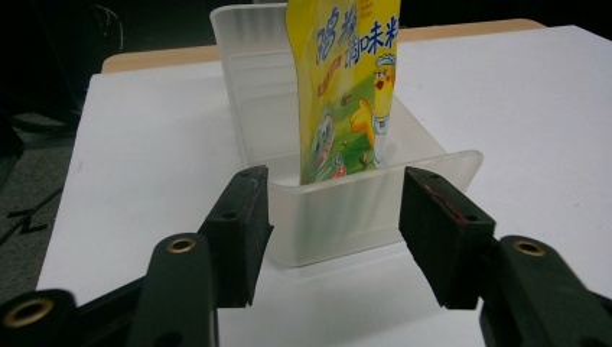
Find the distance between point (394, 31) and the camera.
196 mm.
What's the z-distance of the pouch from the camera?
191 mm.
Locate the bin with one point.
(260, 93)
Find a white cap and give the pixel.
No white cap visible.
